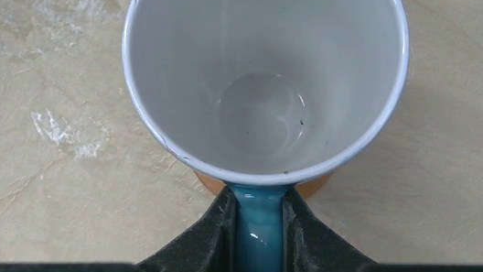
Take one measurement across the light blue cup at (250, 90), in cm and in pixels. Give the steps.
Actual size ≈ 7.3 cm
Endpoints: (127, 15), (354, 155)
Size in pixels = √((354 - 127)² + (155 - 15)²) = 267 px
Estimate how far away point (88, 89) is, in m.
0.230
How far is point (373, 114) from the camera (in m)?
0.113
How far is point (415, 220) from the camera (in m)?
0.224
